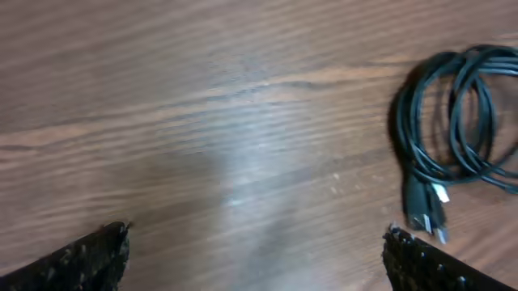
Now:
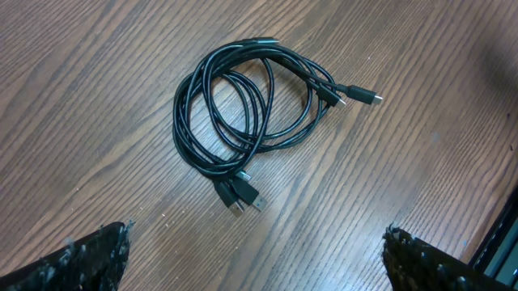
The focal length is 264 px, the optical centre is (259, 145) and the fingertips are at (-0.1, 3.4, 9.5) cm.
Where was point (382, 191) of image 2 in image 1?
out of view
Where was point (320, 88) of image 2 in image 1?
out of view
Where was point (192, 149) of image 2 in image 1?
[413, 126]
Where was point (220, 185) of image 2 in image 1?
[417, 184]
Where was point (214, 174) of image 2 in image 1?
[426, 169]
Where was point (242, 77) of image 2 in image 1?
[487, 93]
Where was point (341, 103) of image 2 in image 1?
out of view
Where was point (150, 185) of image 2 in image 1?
[340, 133]
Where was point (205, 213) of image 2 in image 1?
[377, 204]
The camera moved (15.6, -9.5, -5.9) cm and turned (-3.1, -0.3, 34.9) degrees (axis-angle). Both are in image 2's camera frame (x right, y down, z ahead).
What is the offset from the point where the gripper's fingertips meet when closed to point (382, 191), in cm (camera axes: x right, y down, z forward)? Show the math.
Same point in image 1: out of view, so can't triangulate
Depth ≈ 28.7 cm
Right of the camera = (x - centre x) * depth / focal length = (382 - 259) * 28.7 / 264 = 13.4 cm
Down from the camera = (y - centre y) * depth / focal length = (191 - 145) * 28.7 / 264 = 5.0 cm
Offset = (right, down, depth) - fingertips = (13.4, 5.0, 28.7) - (-0.1, 3.4, 9.5) = (13.5, 1.6, 19.2) cm
If I closed now, would that point be between the fingertips? no
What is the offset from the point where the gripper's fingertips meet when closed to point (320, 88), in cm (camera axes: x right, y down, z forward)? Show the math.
Same point in image 1: out of view, so can't triangulate
Depth ≈ 24.8 cm
Right of the camera = (x - centre x) * depth / focal length = (320 - 259) * 24.8 / 264 = 5.7 cm
Down from the camera = (y - centre y) * depth / focal length = (88 - 145) * 24.8 / 264 = -5.4 cm
Offset = (right, down, depth) - fingertips = (5.7, -5.4, 24.8) - (-0.1, 3.4, 9.5) = (5.8, -8.8, 15.3) cm
If I closed now, would that point be between the fingertips? no
